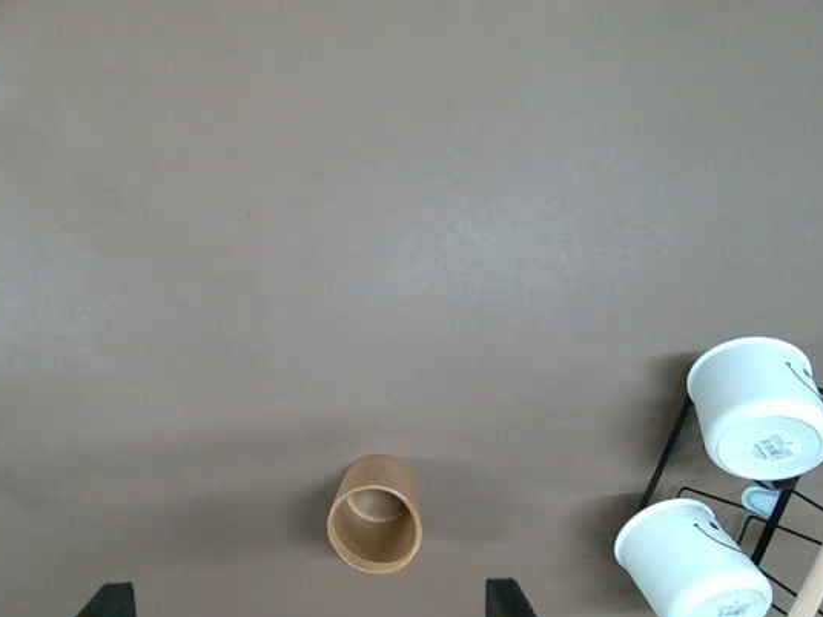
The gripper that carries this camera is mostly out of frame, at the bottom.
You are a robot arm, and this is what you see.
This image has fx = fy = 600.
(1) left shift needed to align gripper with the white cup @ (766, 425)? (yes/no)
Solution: no
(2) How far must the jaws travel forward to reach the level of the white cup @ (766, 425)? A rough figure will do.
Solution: approximately 29 cm
